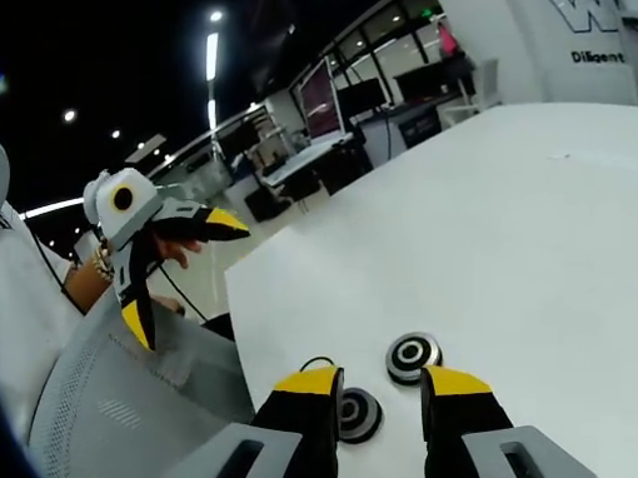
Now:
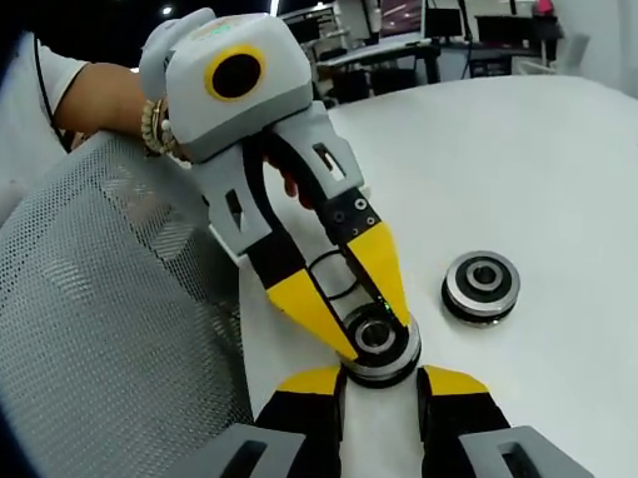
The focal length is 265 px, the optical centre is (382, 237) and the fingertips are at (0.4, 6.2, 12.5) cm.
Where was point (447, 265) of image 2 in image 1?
[386, 351]
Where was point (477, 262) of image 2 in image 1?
[404, 344]
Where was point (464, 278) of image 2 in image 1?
[397, 358]
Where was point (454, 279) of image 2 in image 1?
[391, 361]
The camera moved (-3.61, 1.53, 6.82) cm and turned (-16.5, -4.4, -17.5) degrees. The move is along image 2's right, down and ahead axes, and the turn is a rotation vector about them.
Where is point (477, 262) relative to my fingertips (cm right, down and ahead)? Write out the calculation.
Same point in image 1: (404, 344)
Lens distortion: small
Corrected for the turn = (404, 344) rotated by (16.5, 4.4, 17.5) degrees = (402, 268)
Disparity in x = 402 − 477 = -75 px
Pixels from centre = 402 − 382 = 20 px
Depth = (focal length × move right − pixels from centre × move ahead) / disparity = (265 × (-3.61) − 20 × 6.82) / (-75) = (-956.65 − 136.4) / (-75) = -1093.05 / (-75) = 14.6 cm
Right of the camera ≈ 5.5 cm
Down from the camera ≈ 1.4 cm
Offset = (right, down, depth) − fingertips = (5.5, 1.4, 14.6) − (0.4, 6.2, 12.5) = (5.1, -4.8, 2.1) cm
Is that point where the fingertips would close? no
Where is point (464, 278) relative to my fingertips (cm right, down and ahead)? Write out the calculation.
Same point in image 1: (397, 358)
Lens distortion: small
Corrected for the turn = (397, 358) rotated by (16.5, 4.4, 17.5) degrees = (392, 278)
Disparity in x = 392 − 464 = -72 px
Pixels from centre = 392 − 382 = 10 px
Depth = (focal length × move right − pixels from centre × move ahead) / disparity = (265 × (-3.61) − 10 × 6.82) / (-72) = (-956.65 − 68.2) / (-72) = -1024.85 / (-72) = 14.2 cm
Right of the camera ≈ 4.6 cm
Down from the camera ≈ 2.3 cm
Offset = (right, down, depth) − fingertips = (4.6, 2.3, 14.2) − (0.4, 6.2, 12.5) = (4.2, -3.9, 1.7) cm
Is that point where the fingertips would close? no
